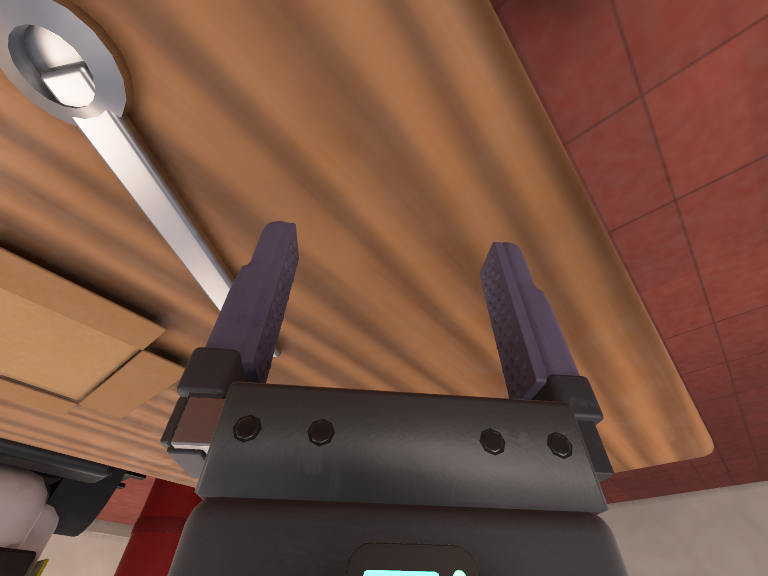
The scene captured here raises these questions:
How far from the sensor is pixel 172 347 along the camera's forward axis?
36.2cm

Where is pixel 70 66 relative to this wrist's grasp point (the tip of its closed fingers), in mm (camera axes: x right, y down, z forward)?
(-158, -95, 46)

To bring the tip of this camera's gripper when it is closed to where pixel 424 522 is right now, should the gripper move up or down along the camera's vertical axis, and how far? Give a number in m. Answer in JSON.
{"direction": "down", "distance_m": 0.051}

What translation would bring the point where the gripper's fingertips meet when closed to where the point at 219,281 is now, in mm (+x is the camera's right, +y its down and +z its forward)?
(-132, 9, 149)

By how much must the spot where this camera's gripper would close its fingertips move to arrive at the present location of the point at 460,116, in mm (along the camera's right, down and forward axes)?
(39, -81, 66)

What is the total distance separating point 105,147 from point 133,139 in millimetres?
18

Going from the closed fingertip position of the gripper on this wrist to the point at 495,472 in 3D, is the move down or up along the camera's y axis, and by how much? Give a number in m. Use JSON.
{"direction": "down", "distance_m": 0.046}

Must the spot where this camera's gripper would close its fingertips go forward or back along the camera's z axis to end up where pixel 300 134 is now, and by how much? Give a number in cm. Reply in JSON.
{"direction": "forward", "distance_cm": 7.5}

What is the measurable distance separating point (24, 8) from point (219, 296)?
0.619 feet

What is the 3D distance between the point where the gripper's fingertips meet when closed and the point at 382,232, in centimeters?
12.7

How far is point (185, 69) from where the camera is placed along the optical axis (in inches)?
7.18

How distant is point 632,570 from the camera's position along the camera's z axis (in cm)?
341.1

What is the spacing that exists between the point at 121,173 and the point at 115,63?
2.49 inches

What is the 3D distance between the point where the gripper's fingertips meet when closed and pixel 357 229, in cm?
12.8

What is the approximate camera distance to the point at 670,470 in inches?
119.24

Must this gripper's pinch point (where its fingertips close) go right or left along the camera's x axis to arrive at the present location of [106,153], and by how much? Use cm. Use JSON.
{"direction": "left", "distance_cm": 16.4}

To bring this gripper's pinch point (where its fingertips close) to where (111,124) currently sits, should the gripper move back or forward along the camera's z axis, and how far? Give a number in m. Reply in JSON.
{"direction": "forward", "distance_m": 0.064}

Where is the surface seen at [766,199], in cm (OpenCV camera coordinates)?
(126.6, -29.3, 117.3)

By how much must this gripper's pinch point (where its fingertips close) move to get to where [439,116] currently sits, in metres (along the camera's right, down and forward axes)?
(0.027, -0.081, 0.067)

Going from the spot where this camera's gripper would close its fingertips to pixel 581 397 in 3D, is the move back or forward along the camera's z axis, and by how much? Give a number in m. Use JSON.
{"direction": "back", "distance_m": 0.046}
